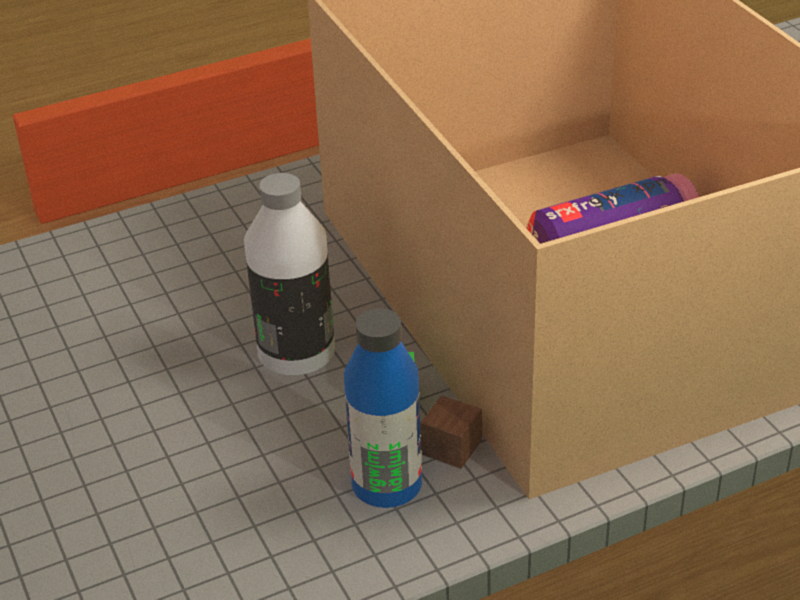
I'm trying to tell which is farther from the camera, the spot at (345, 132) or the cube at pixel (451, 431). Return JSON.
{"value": "spot at (345, 132)"}
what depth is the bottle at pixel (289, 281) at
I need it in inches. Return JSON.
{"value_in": 42.2}
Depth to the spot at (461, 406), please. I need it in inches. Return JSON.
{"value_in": 41.1}
